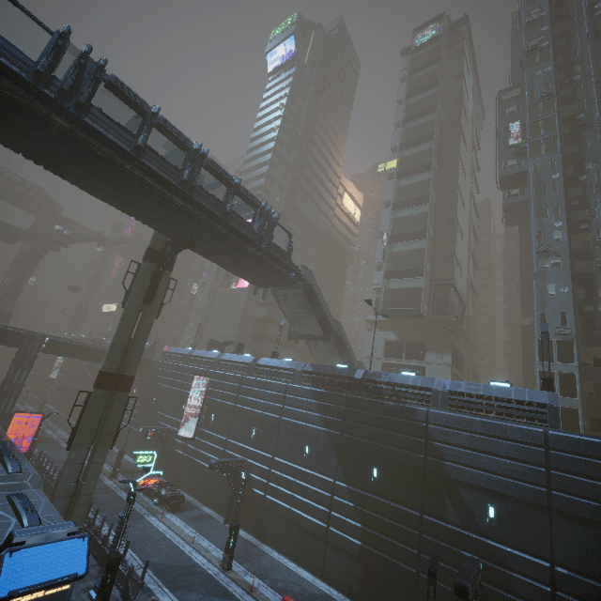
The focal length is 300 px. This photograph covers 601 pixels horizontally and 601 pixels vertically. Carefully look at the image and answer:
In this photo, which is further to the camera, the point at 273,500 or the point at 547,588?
the point at 273,500

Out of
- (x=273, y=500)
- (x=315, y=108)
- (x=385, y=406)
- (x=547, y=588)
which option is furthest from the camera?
(x=315, y=108)

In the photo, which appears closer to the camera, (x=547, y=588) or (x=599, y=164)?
(x=547, y=588)

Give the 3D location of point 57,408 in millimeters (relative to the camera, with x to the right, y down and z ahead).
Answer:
(-45591, 20194, 56438)

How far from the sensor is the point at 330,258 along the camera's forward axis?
69.9 meters

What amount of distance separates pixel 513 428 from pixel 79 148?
26800 millimetres

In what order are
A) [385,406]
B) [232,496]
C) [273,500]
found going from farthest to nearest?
[232,496] > [273,500] > [385,406]

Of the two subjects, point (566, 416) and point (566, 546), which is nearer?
point (566, 546)

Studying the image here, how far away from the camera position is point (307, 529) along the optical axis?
70.2 ft

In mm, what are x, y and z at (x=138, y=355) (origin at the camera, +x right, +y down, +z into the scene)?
(-11346, 3848, 21047)

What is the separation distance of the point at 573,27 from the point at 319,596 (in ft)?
221

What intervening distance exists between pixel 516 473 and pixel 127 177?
2596 cm

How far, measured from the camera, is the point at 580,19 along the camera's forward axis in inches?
1522

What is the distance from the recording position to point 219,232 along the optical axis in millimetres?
20312

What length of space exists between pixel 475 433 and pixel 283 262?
57.0 ft

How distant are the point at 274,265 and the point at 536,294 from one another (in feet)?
87.4

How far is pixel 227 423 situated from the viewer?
2975cm

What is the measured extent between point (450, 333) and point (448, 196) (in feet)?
71.0

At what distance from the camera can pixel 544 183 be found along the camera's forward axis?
33469 mm

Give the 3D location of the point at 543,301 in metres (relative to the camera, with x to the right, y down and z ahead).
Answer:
(23.99, 0.14, 29.70)

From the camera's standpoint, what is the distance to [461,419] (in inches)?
721

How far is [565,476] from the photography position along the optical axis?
1492 centimetres

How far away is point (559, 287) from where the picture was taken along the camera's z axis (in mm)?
29344
